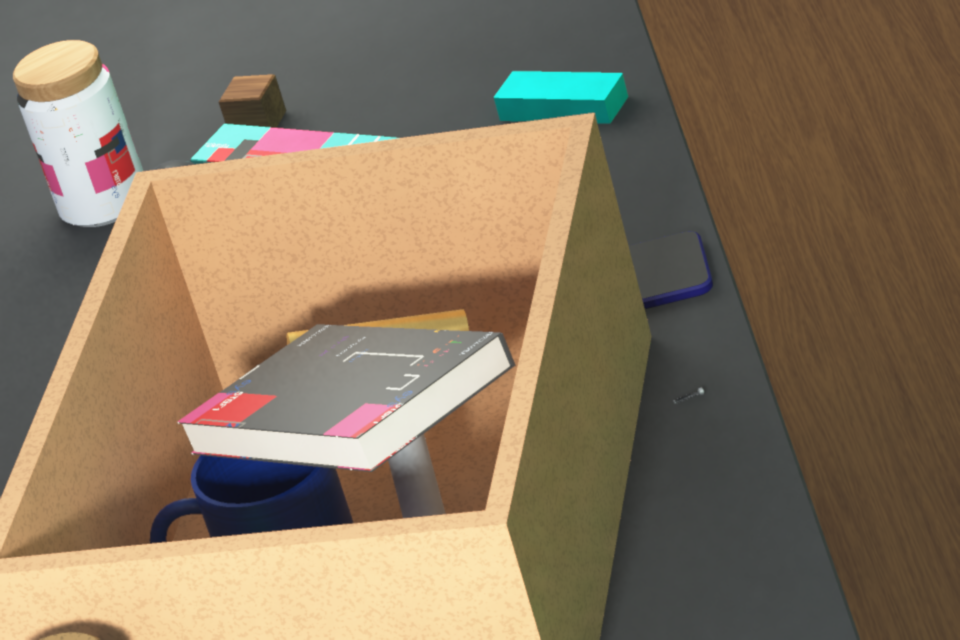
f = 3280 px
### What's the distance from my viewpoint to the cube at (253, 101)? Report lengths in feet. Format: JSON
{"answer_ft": 7.9}

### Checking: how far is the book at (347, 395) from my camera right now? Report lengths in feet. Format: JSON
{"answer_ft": 6.1}

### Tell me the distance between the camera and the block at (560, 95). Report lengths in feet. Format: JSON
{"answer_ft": 7.7}

